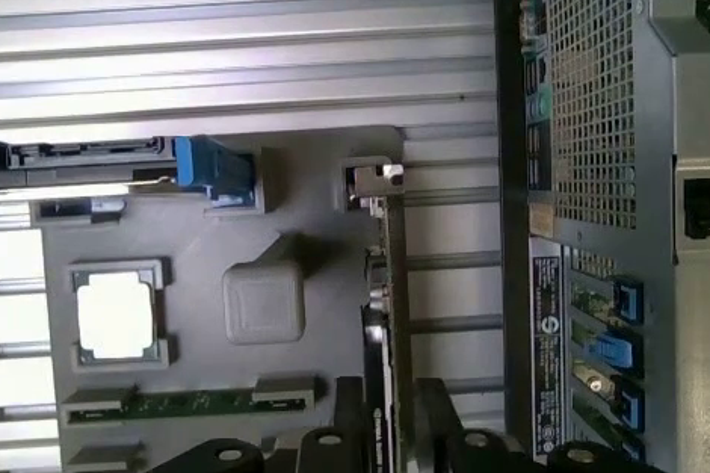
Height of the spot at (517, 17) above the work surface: 0.021 m
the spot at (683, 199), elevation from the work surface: 0.170 m
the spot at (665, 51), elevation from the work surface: 0.167 m
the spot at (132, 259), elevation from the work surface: 0.015 m
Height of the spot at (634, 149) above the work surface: 0.144 m
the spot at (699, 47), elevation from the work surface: 0.169 m
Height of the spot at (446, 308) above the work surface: 0.000 m
